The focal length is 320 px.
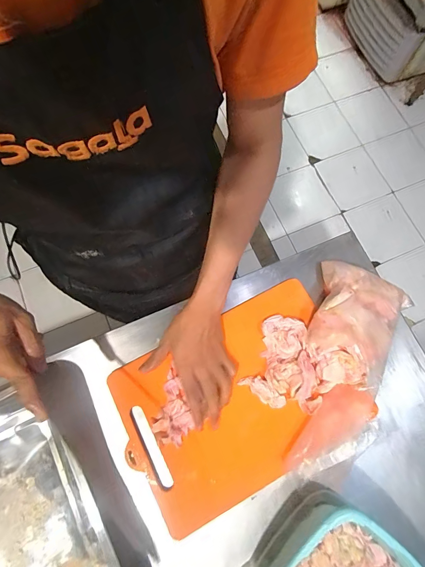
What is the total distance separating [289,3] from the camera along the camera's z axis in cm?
24.2

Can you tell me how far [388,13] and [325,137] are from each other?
0.630 metres

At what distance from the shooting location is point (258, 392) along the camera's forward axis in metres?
0.484

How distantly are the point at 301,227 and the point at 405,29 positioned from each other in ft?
3.701

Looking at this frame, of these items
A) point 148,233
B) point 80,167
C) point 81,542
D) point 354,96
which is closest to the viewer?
point 80,167

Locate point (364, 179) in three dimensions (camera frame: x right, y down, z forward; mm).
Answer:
(789, -541, 1617)

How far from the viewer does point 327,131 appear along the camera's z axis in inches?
69.20

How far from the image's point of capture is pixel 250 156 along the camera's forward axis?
36.9 centimetres

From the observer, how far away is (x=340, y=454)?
1.357 ft

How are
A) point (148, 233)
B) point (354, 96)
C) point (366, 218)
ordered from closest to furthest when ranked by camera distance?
1. point (148, 233)
2. point (366, 218)
3. point (354, 96)

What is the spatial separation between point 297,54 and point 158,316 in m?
0.402

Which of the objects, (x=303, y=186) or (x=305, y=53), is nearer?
(x=305, y=53)

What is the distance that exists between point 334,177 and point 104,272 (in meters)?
1.498

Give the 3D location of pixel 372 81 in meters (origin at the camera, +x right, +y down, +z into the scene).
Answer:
(0.892, -1.122, 1.727)

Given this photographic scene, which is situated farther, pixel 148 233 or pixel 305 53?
pixel 148 233

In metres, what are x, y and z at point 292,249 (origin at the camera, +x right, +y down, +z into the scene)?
(0.374, -0.158, 1.462)

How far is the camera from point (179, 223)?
41.3cm

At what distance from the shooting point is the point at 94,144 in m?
0.241

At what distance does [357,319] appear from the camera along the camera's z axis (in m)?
0.467

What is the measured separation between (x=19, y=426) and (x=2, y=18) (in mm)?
489

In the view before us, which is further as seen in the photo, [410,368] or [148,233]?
[410,368]

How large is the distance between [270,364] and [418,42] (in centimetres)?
195.5

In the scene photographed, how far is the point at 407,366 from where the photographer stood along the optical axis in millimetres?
519
